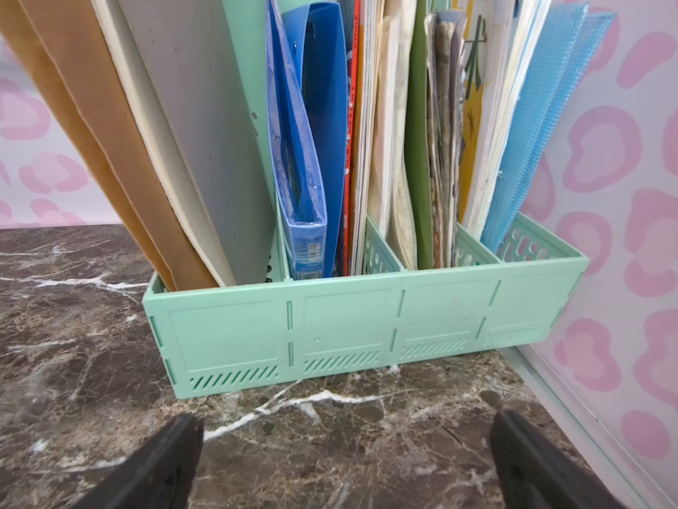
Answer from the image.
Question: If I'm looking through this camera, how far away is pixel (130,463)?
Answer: 7.0 cm

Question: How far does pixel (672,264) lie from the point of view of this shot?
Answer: 23.1 cm

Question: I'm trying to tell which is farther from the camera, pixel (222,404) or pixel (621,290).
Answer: pixel (621,290)

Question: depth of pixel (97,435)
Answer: 19.7 cm

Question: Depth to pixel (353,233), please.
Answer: 26.3 cm

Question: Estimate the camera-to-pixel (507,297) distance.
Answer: 24.2 cm

